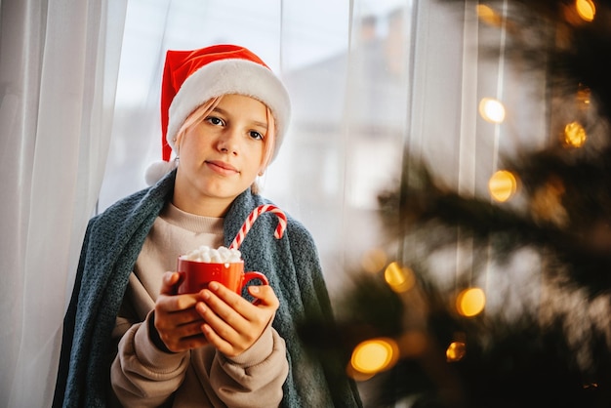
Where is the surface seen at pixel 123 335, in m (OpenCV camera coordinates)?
(-0.36, 0.26, 1.13)

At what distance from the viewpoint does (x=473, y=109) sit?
1599 mm

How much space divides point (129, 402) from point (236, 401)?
21cm

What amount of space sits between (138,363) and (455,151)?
1.02 m

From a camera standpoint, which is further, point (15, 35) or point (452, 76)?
point (452, 76)

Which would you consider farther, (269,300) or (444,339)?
(269,300)

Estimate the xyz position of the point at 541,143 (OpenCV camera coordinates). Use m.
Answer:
(0.20, -0.05, 0.48)

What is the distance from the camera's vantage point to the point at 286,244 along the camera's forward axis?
4.05ft

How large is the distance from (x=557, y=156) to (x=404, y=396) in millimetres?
202

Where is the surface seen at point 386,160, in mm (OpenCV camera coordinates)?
(221, -118, 1546)

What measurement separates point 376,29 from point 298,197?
50 cm

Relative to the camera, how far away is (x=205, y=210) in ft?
3.95

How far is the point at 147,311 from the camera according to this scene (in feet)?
3.69

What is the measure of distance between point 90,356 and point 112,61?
2.08ft

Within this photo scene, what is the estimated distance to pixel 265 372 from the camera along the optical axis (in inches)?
39.4

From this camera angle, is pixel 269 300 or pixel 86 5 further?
pixel 86 5

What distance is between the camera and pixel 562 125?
0.48 m

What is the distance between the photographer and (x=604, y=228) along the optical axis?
1.30 ft

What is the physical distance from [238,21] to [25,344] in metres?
0.89

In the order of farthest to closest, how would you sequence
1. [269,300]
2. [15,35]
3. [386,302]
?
[15,35], [269,300], [386,302]

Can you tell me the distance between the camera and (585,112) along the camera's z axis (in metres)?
0.48

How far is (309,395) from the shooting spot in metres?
1.15

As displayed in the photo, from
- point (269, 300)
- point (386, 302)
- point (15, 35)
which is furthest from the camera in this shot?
point (15, 35)
